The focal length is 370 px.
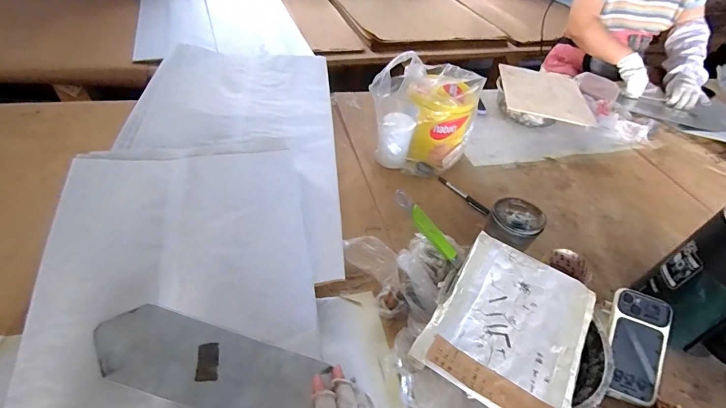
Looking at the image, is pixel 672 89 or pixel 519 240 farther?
pixel 672 89

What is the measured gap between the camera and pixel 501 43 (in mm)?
1669

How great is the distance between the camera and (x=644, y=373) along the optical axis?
1.647 feet

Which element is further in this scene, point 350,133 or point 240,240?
point 350,133

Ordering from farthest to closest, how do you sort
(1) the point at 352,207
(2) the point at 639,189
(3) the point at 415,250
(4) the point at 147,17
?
(4) the point at 147,17 > (2) the point at 639,189 > (1) the point at 352,207 > (3) the point at 415,250

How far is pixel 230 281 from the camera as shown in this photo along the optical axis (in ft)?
1.720

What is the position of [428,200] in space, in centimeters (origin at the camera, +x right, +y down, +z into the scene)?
(13.4, -0.8, 75.4)

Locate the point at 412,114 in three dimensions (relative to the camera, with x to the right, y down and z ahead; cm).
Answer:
(10.3, -18.6, 76.5)

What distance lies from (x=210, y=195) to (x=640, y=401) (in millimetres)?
688

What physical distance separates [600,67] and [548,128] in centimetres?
54.3

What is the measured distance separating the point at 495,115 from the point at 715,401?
74.6cm

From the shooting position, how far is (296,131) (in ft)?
2.474

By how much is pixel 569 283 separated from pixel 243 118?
659 mm

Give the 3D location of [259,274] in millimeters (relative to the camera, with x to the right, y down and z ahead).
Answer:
(-150, 102, 536)

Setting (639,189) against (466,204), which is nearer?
(466,204)

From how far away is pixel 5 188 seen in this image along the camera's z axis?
25.33 inches

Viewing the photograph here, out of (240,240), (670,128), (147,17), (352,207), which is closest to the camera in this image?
(240,240)

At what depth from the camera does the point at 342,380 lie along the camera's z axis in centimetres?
46.2

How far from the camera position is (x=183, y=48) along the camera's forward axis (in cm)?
93.8

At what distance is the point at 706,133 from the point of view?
1.025m

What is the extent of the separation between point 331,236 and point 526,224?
311 mm

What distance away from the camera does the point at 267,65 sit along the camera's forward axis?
932 mm

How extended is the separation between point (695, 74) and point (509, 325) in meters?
1.207
